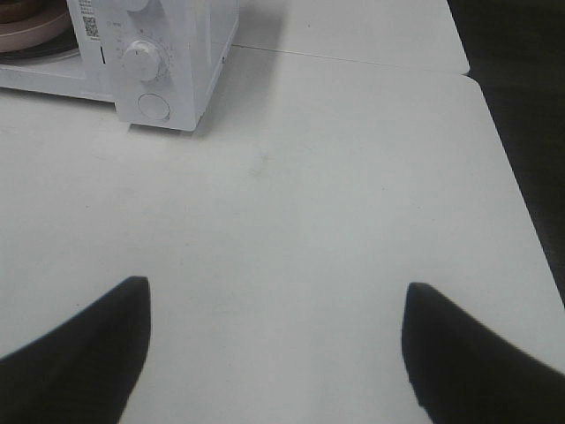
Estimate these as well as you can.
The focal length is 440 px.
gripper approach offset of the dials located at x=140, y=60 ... 36.8 centimetres
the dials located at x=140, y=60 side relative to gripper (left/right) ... Left
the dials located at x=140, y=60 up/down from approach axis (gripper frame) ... Up 4.1 centimetres
